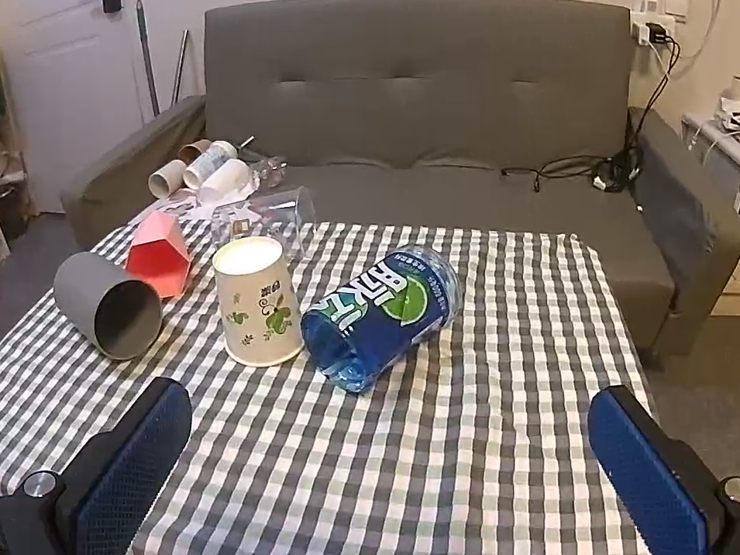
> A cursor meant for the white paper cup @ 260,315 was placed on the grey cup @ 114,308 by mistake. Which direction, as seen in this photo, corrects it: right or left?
right
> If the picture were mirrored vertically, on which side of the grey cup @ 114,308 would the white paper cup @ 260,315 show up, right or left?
right
